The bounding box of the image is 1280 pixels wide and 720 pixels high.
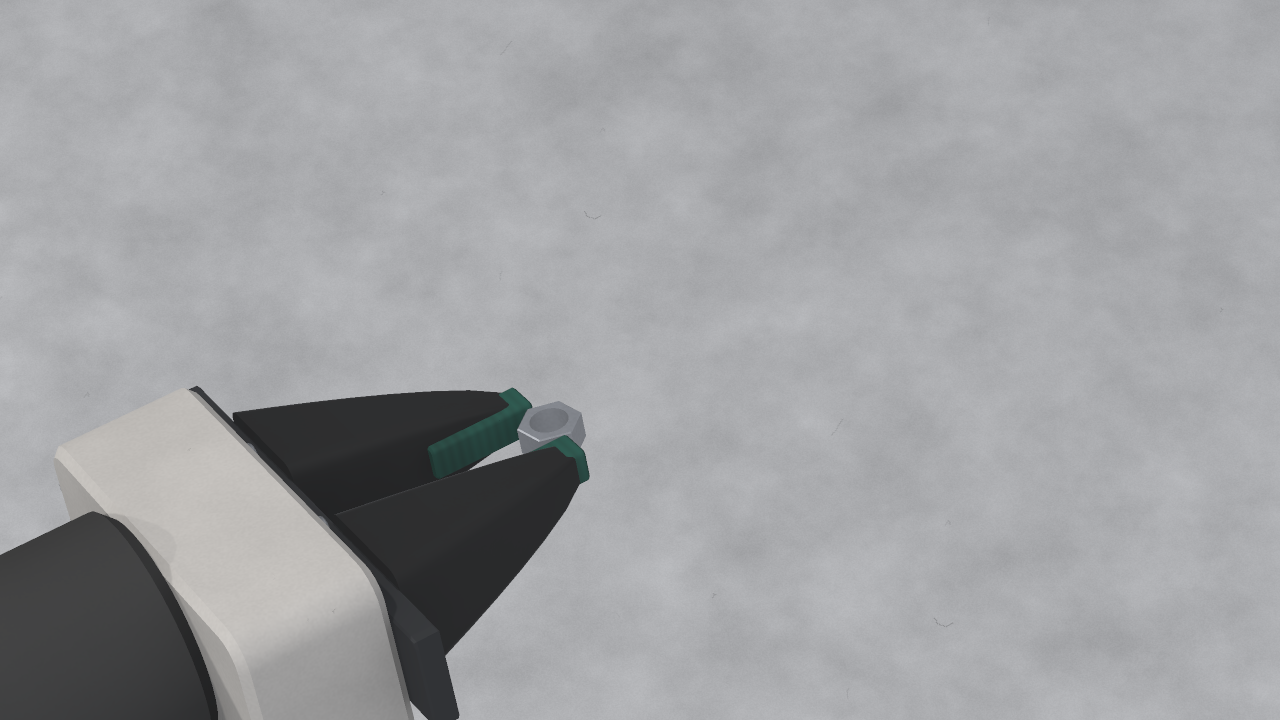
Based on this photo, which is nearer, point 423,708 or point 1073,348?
point 423,708

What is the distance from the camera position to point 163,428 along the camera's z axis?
0.899 meters

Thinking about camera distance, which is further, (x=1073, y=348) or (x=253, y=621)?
(x=1073, y=348)

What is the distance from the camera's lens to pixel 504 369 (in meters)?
2.169

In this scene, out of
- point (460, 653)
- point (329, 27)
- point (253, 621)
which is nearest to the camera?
point (253, 621)

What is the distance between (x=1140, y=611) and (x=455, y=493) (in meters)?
1.215

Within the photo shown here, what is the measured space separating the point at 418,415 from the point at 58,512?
1235 mm

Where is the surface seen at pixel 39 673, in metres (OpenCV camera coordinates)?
(-0.123, 0.064, 0.845)

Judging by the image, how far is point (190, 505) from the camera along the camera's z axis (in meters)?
0.875

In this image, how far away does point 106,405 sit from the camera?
2.163 metres

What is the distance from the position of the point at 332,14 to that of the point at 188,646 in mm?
1498

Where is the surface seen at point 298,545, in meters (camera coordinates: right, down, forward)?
(-0.071, 0.039, 0.858)

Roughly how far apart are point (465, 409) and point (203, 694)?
0.318 feet

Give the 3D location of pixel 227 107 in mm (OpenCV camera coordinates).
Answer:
(-229, -140, 2289)

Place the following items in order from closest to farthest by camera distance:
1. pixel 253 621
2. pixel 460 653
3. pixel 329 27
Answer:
pixel 253 621
pixel 460 653
pixel 329 27

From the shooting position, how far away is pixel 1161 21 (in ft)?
7.568

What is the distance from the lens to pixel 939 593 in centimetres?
207.3

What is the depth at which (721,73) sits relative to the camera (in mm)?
2293

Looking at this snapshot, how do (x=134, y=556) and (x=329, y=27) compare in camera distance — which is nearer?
(x=134, y=556)

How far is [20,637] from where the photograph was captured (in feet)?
2.777

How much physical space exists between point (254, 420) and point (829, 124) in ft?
4.516

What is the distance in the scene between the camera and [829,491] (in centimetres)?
211.4

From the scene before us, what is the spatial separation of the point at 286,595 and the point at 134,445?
7.0 cm
